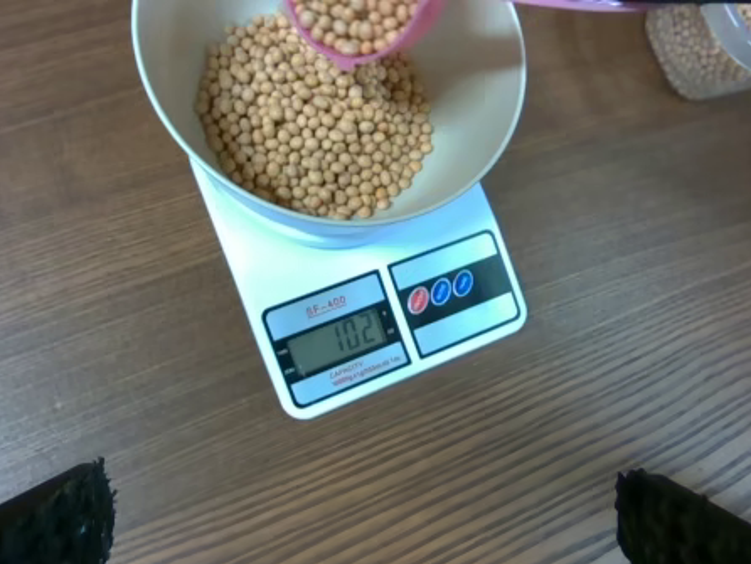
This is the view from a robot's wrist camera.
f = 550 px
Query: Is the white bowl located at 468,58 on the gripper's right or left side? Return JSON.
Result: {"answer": "right"}
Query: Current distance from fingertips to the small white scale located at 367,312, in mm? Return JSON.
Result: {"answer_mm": 206}
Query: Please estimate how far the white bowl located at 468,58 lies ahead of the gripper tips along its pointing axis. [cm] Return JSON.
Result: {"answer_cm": 23.2}
